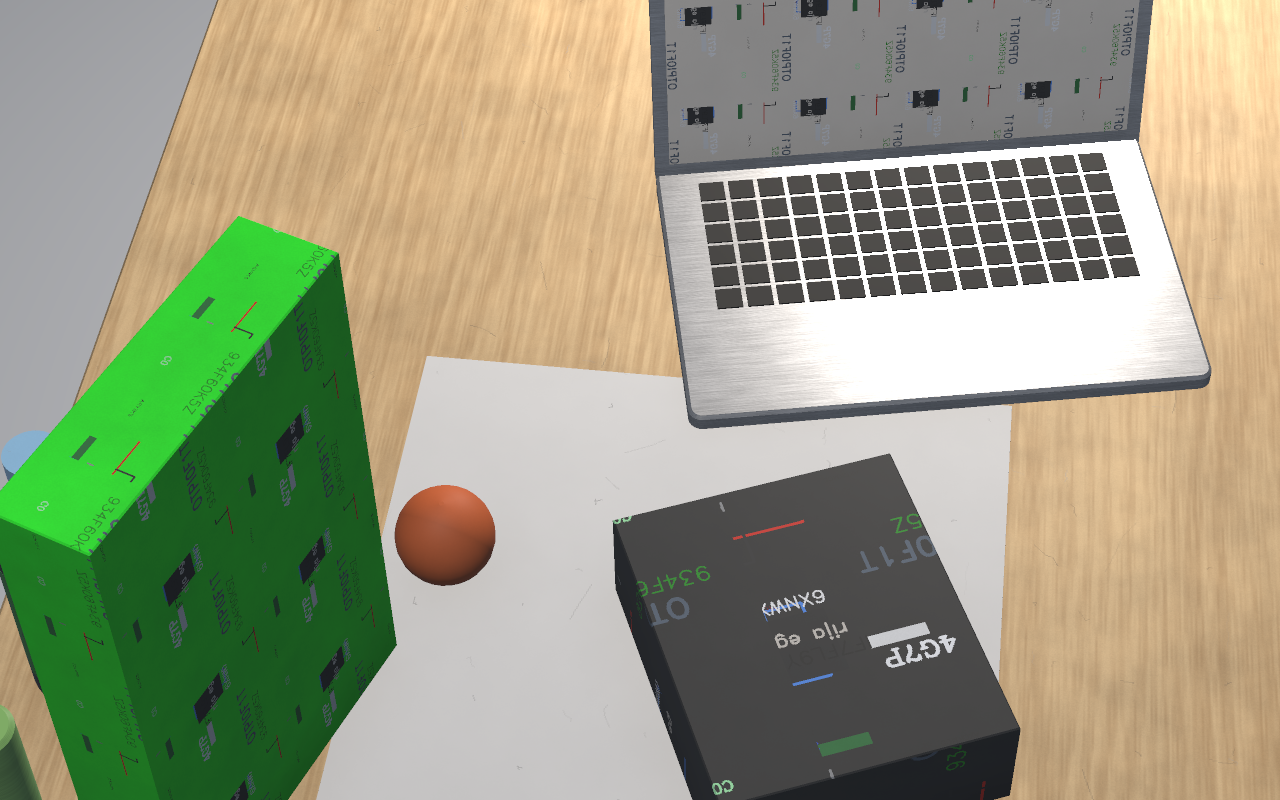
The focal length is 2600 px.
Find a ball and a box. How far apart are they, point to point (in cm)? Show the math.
Ball: pixel (445, 535), depth: about 143.3 cm
Box: pixel (813, 645), depth: about 136.3 cm
Offset across the image: about 20.6 cm
Depth offset = 143.3 - 136.3 = 7.0 cm
Distance = sqrt(offset across the image^2 + depth offset^2) = sqrt(20.6^2 + 7.0^2) = 21.8 cm
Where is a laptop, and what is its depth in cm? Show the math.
Location: (911, 207)
Opposite edges: (660, 216), (1149, 176)
Span in the image = sqrt((1149 - 660)^2 + (216 - 176)^2) = 491 px
Physical span: about 31.6 cm
Distance from the camera = focal length * physical span / span in the image = 2600 * 31.6 / 491 = 167.3 cm
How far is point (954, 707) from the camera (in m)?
1.336
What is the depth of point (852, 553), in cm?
140.3
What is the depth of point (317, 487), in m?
1.279
